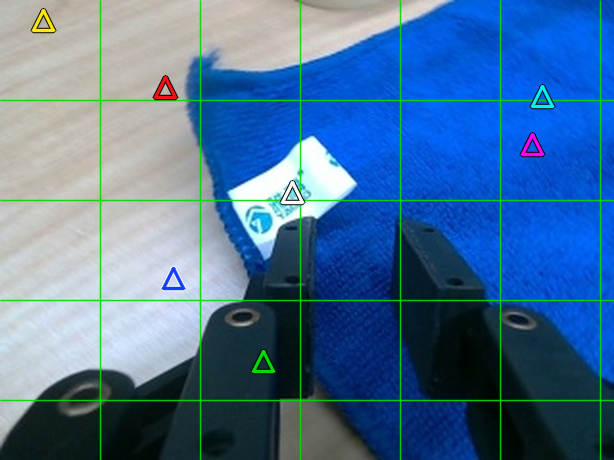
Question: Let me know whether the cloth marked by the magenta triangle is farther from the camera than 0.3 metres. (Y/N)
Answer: N

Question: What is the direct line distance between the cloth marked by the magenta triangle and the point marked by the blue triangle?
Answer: Approx. 0.114 metres

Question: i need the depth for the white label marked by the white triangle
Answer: Approx. 0.106 metres

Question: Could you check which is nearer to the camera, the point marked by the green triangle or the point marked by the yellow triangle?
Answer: The point marked by the green triangle

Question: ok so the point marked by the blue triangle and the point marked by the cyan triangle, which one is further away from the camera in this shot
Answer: The point marked by the cyan triangle

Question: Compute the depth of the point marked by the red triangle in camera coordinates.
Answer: Approx. 0.153 metres

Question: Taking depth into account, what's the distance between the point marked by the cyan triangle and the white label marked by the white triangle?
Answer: Approx. 0.100 metres

